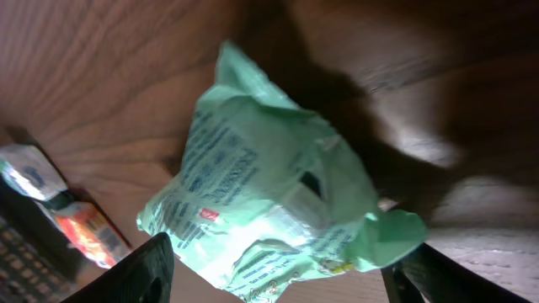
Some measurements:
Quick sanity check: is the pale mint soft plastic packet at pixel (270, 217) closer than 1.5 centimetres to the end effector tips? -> No.
